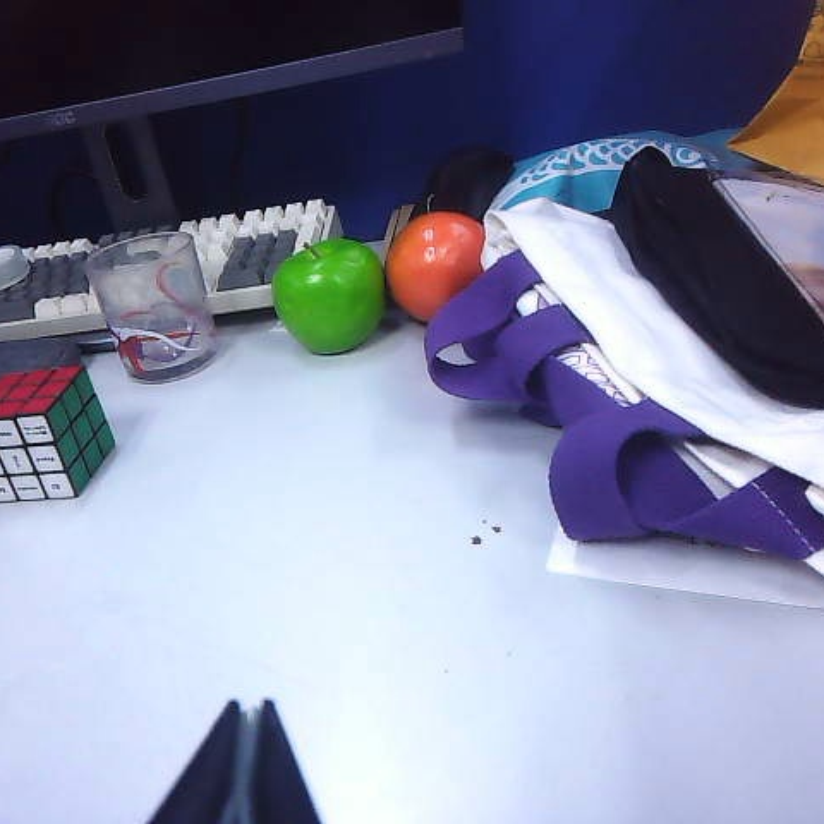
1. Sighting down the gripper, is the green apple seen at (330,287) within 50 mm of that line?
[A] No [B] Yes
A
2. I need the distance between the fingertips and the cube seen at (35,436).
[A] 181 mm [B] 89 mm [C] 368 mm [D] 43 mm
C
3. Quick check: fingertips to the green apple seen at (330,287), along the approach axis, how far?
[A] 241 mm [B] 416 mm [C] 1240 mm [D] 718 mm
B
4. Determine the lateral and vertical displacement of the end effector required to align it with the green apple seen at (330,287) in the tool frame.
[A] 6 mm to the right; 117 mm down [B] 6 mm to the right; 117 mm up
A
